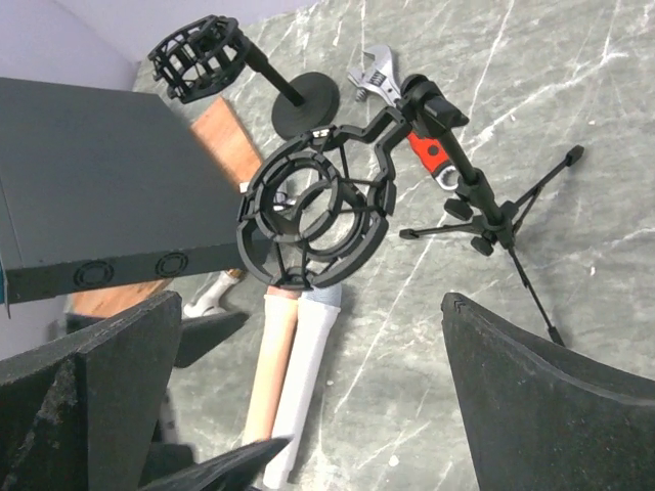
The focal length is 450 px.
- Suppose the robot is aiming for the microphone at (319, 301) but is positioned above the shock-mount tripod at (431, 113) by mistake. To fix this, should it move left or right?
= left
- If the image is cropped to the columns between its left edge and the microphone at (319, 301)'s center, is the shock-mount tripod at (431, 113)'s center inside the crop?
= no
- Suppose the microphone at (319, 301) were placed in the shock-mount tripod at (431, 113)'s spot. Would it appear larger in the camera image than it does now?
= yes
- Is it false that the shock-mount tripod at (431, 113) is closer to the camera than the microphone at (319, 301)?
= no
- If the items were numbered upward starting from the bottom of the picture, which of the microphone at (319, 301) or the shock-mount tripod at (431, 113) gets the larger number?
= the shock-mount tripod
